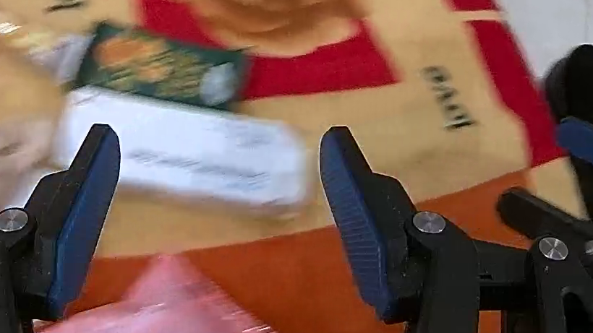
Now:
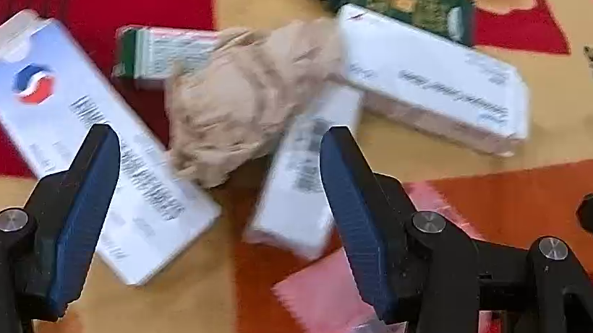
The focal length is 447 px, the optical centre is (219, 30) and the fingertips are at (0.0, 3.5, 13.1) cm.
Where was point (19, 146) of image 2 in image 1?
out of view
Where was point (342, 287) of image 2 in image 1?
out of view
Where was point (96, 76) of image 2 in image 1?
out of view
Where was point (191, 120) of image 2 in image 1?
out of view
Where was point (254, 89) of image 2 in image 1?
out of view
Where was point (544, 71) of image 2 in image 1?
[354, 109]
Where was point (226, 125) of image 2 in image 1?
out of view
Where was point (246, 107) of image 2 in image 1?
out of view
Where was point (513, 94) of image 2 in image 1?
[277, 154]
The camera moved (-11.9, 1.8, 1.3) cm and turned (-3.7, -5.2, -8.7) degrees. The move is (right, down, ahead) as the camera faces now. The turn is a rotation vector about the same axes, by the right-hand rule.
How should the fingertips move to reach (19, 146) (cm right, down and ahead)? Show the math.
In image 1: out of view, so can't triangulate
Depth by eye: about 15.9 cm
Right of the camera: about -7.9 cm
Down from the camera: about 4.6 cm
From the fingertips = (right, down, depth) - fingertips = (-7.9, 4.6, 15.9) - (0.0, 3.5, 13.1) = (-7.9, 1.1, 2.8) cm
Between the fingers? no
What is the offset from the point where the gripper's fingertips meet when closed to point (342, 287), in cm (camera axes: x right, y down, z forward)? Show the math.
In image 1: out of view, so can't triangulate
Depth by eye: about 14.8 cm
Right of the camera: about 4.8 cm
Down from the camera: about 10.0 cm
From the fingertips = (right, down, depth) - fingertips = (4.8, 10.0, 14.8) - (0.0, 3.5, 13.1) = (4.8, 6.5, 1.7) cm
Between the fingers? no
